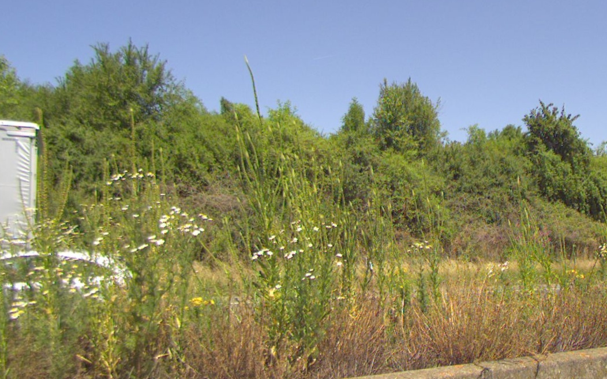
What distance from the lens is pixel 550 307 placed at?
342 cm

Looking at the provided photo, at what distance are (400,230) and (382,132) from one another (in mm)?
7499

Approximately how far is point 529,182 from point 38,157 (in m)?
35.7

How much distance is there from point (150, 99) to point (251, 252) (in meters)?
27.9

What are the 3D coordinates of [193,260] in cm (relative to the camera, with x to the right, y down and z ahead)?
(-192, 123, 1056)

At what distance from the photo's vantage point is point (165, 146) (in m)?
28.1

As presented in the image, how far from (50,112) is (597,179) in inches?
1222

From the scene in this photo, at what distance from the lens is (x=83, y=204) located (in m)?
2.98

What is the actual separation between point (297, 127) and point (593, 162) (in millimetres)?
20236

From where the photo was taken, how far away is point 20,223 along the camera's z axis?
8.98 feet

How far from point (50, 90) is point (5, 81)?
7858 mm

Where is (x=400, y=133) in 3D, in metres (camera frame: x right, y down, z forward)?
(5.62, -3.14, 32.70)

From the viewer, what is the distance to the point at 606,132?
42.8 meters

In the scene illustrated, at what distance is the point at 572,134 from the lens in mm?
35381

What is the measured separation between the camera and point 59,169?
2809mm

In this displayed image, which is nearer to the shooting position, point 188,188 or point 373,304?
point 373,304

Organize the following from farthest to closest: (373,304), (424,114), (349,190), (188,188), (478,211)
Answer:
(424,114)
(478,211)
(349,190)
(188,188)
(373,304)

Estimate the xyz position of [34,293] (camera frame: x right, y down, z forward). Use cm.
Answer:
(-113, 43, 265)

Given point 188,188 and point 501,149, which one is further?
point 501,149

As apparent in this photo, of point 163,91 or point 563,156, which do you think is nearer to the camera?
point 163,91

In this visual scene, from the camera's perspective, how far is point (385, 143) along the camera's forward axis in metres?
33.5

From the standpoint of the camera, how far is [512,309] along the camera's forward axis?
3515 mm

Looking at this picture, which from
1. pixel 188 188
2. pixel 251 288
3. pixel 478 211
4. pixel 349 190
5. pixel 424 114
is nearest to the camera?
pixel 251 288
